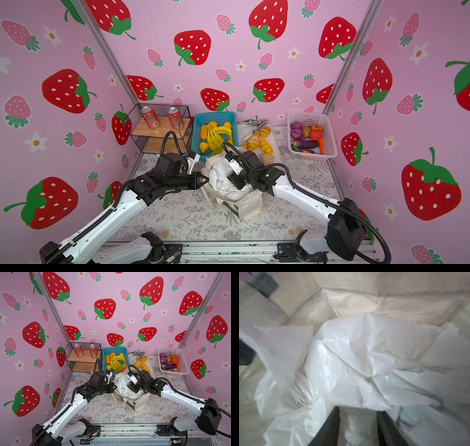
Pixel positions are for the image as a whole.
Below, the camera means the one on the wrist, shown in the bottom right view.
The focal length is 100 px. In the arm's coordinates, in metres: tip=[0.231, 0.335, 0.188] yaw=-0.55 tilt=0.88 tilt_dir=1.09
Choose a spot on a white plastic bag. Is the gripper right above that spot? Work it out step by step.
White plastic bag: pixel (356, 362)
Where the gripper would land: (356, 412)
Offset right in the picture: about 0.003 m
Offset up in the picture: about 0.036 m
Picture right, in the arm's axes = (cos(yaw), sin(yaw)) = (cos(-0.55), sin(-0.55)) = (0.853, -0.523)
Picture up, in the arm's axes = (-sin(yaw), cos(yaw)) = (0.523, 0.853)
Move = offset right * picture right + offset up * picture up = 0.003 * (0.853, -0.523) + 0.036 * (0.523, 0.853) = (0.021, 0.029) m
New position = tip + move = (0.231, 0.335) + (0.021, 0.029) = (0.252, 0.364) m
Distance to move = sqrt(0.021^2 + 0.029^2) = 0.036 m
Lined up (within 0.02 m)? 0.036 >= 0.02, so no
